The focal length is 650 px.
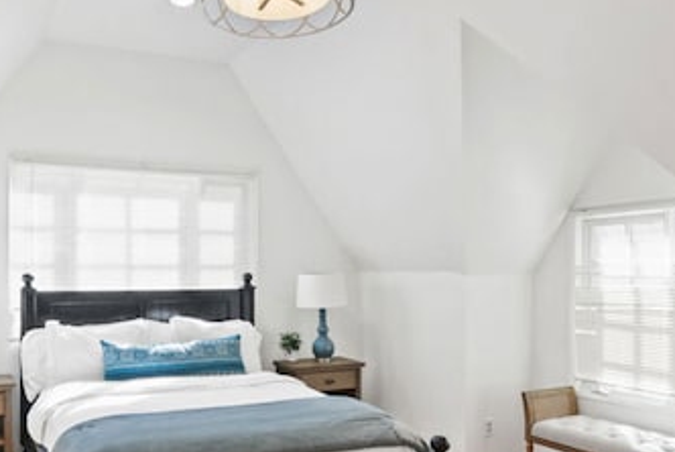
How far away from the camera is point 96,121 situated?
4516 mm

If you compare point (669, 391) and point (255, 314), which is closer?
point (669, 391)

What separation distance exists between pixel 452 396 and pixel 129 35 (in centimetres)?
333

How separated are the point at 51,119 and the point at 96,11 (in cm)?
92

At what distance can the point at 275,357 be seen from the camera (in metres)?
5.10

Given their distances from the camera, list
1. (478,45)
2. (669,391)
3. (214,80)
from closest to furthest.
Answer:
(478,45), (669,391), (214,80)

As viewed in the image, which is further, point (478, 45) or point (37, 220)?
point (37, 220)

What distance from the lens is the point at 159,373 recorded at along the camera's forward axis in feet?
12.7

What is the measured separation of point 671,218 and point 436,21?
195 centimetres

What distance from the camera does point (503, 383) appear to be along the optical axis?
480 cm

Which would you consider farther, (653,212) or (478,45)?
(653,212)

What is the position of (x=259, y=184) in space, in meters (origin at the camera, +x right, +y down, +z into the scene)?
(-0.64, -0.32, 5.18)

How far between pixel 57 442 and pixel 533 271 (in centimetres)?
362

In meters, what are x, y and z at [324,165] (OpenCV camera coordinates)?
(-0.12, -0.44, 4.96)

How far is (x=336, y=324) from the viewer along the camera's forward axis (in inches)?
216

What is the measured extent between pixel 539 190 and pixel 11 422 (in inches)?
145

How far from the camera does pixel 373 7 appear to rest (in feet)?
11.8

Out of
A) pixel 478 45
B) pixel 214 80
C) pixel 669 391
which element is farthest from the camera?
pixel 214 80

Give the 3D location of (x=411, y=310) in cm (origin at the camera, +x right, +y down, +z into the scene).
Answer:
(56, 67, 511)

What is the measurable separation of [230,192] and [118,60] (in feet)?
4.18

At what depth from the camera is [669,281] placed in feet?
13.7

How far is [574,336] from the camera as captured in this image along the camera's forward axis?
4759 millimetres

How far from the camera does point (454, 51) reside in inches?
137
